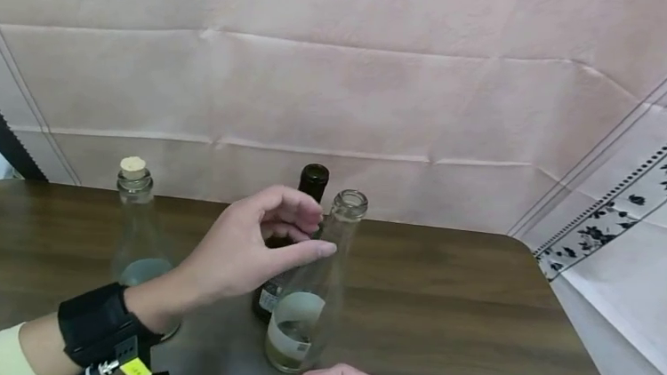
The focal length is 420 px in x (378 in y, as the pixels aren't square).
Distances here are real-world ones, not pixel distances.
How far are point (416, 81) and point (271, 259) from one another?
347mm

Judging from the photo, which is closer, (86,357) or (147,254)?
(86,357)

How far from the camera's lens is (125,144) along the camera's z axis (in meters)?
0.622

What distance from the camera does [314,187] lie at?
17.17 inches

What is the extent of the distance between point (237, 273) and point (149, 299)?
0.242 feet

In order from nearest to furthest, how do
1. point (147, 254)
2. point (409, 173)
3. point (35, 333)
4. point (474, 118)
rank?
point (35, 333)
point (147, 254)
point (474, 118)
point (409, 173)

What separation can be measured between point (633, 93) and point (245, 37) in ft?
1.543

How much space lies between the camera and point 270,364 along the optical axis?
21.64 inches

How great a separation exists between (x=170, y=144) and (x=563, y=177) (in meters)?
0.607

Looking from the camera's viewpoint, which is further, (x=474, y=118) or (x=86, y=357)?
(x=474, y=118)

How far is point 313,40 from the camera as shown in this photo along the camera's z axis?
0.510 metres

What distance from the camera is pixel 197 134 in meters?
0.615

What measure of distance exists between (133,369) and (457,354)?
477mm

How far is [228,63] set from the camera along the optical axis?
0.526 meters

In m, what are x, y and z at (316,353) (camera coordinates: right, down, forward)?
(-0.022, 0.232, 0.536)

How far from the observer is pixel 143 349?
1.052 feet

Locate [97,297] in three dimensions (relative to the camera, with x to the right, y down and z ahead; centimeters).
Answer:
(-19.0, 9.9, 31.4)

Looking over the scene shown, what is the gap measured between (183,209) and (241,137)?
22.8 centimetres

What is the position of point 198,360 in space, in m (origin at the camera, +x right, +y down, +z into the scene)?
(-0.171, 0.246, 0.518)

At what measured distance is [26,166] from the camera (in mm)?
654

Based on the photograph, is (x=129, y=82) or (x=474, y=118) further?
(x=474, y=118)

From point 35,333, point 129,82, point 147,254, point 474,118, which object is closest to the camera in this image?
point 35,333

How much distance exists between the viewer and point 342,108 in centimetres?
59.5
